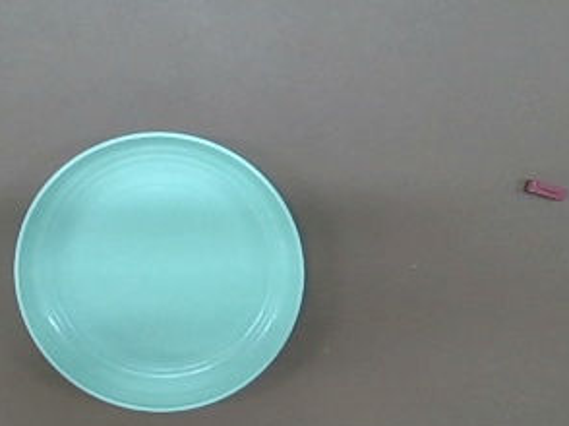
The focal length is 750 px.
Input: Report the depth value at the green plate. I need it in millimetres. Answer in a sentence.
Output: The green plate lies at roughly 526 mm from the camera.
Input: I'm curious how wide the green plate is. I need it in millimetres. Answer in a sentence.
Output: The physical width of the green plate comes out to 195 mm.
